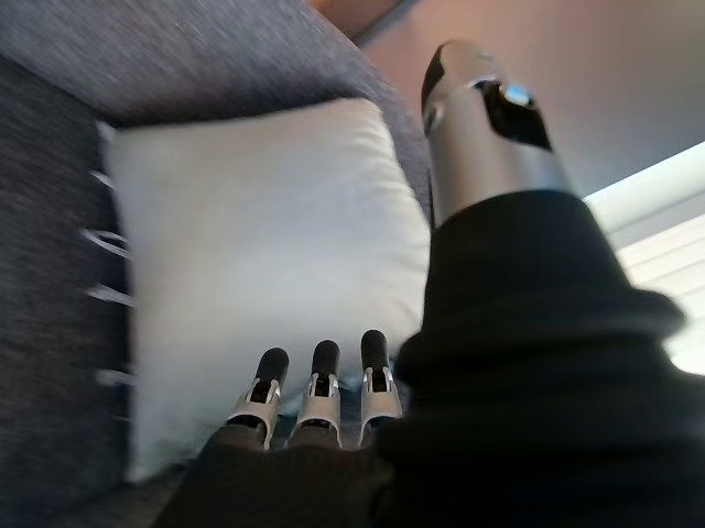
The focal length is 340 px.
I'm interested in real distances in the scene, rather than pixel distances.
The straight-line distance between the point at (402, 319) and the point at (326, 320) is 7.9 cm.
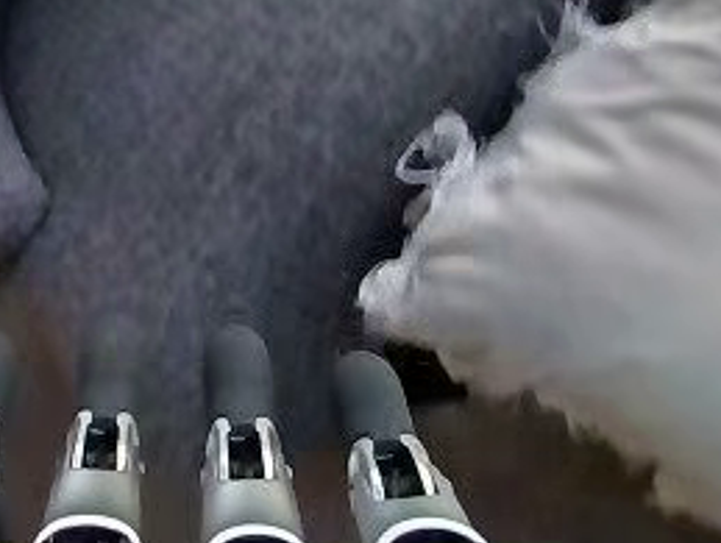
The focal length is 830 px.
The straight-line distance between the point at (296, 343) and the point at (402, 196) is 10.1 cm.
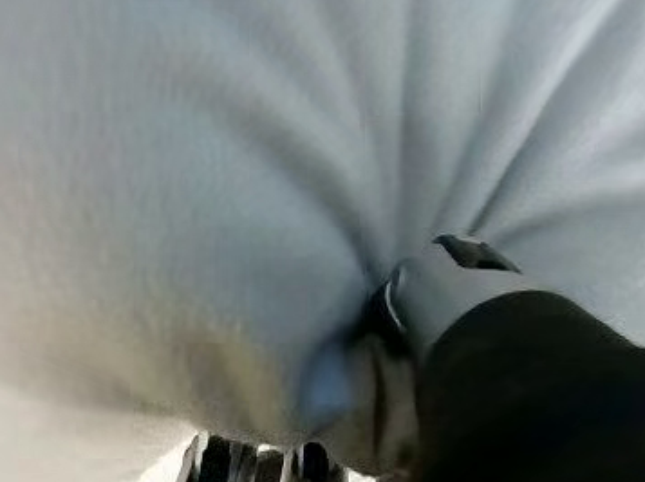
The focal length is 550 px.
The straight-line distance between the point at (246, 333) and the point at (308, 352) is 1.2 cm.
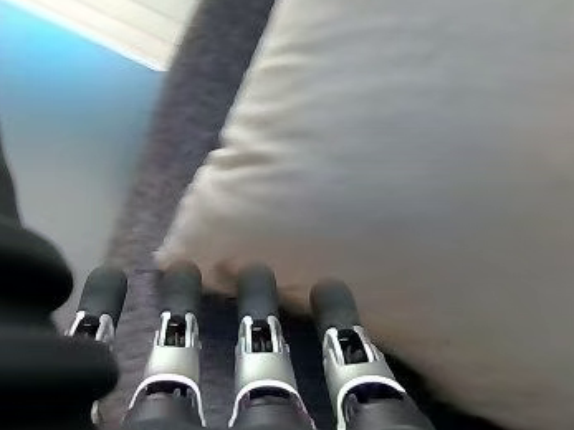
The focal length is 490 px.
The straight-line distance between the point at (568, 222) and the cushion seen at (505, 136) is 6.2 cm.
